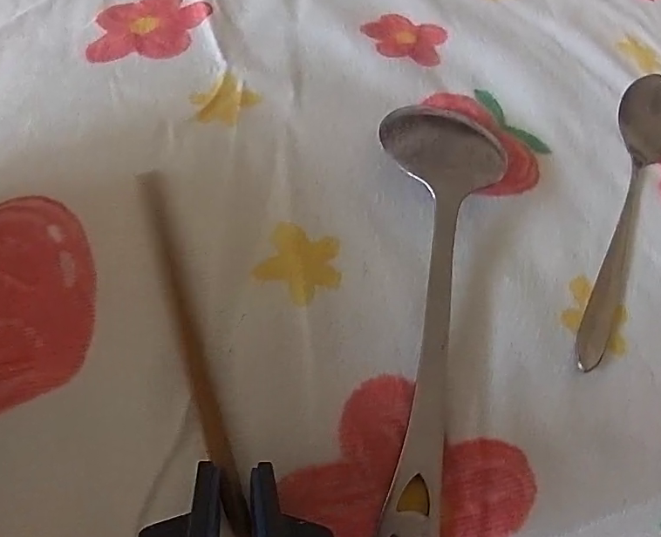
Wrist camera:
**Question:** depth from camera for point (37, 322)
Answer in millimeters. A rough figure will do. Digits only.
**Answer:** 140

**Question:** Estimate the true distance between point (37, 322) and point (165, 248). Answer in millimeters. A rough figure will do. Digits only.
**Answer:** 44

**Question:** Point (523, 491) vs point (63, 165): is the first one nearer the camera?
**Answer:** yes

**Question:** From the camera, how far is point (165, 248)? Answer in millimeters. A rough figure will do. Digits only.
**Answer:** 154

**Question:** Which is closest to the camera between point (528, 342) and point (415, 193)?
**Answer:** point (528, 342)

